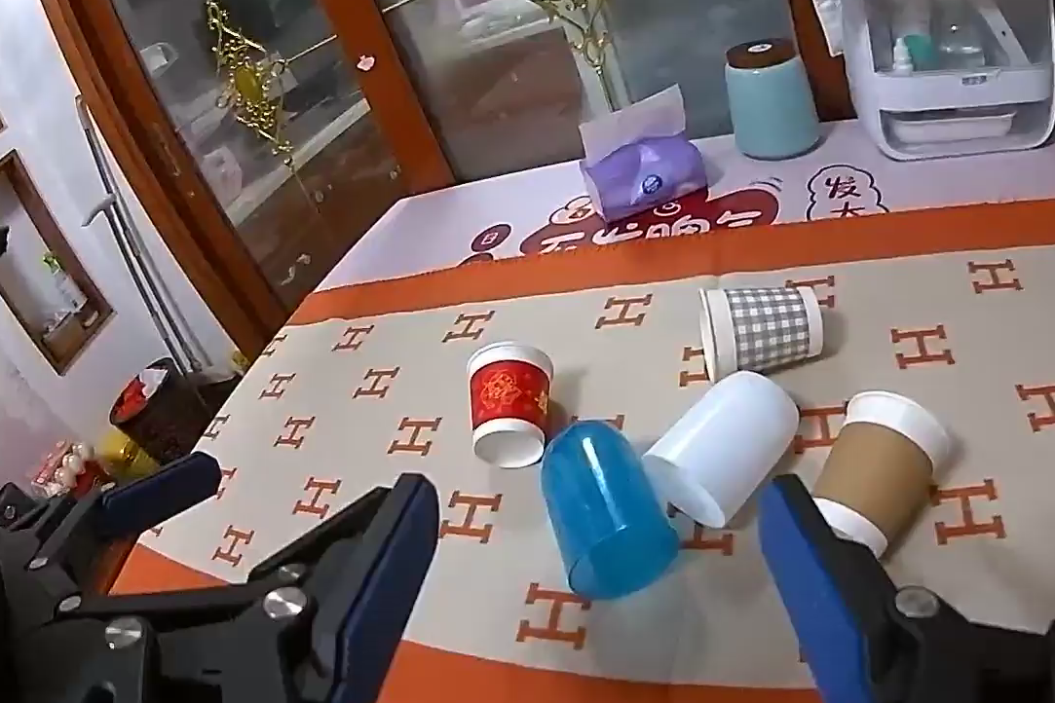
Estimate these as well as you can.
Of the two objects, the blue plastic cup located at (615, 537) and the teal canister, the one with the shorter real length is the blue plastic cup.
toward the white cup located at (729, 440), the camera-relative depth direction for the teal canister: closer
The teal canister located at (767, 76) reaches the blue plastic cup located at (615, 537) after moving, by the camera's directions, 19 cm to the left, 41 cm down and 33 cm back.
